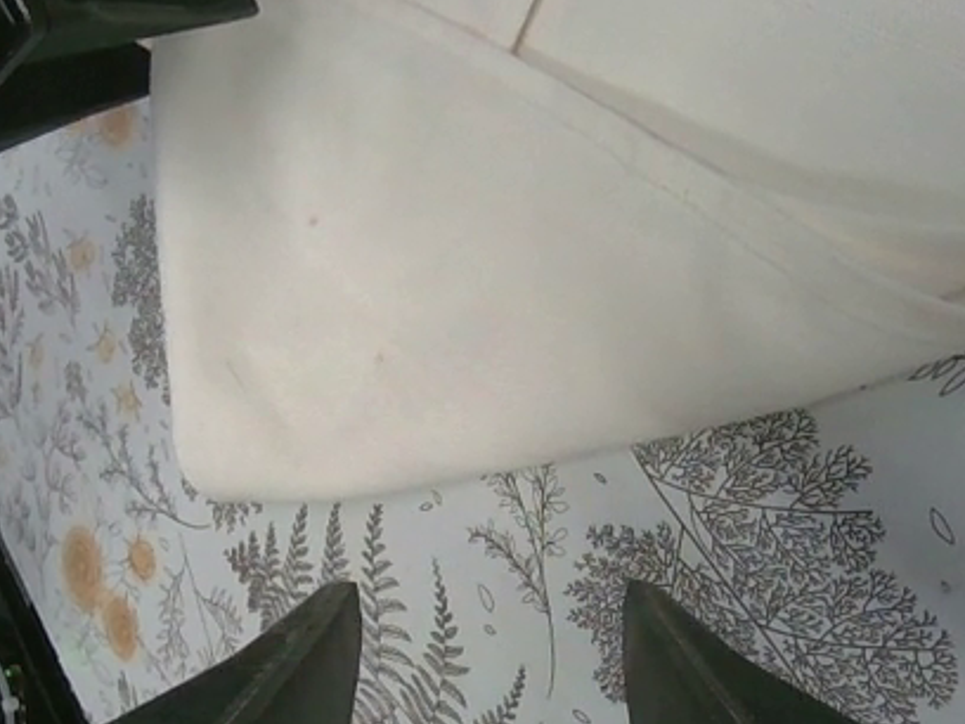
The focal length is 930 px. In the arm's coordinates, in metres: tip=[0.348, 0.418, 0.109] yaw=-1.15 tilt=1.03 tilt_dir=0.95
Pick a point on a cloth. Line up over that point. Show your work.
Cloth: pixel (772, 159)
Going straight down, the gripper lands at: (738, 555)
Gap right in the image ~ 0.010 m
Gap up in the image ~ 0.088 m
Image right, in the arm's axes = (cos(yaw), sin(yaw)) = (cos(-1.15), sin(-1.15)) = (0.408, -0.913)
Image up, in the arm's axes = (-sin(yaw), cos(yaw)) = (0.913, 0.408)
Move = gap right * image right + gap up * image up = 0.010 * (0.408, -0.913) + 0.088 * (0.913, 0.408) = (0.084, 0.027) m
New position = tip + move = (0.348, 0.418) + (0.084, 0.027) = (0.432, 0.445) m
Length of the move = sqrt(0.084**2 + 0.027**2) = 0.088 m
Lined up to begin with (within 0.02 m)? 0.088 >= 0.02, so no
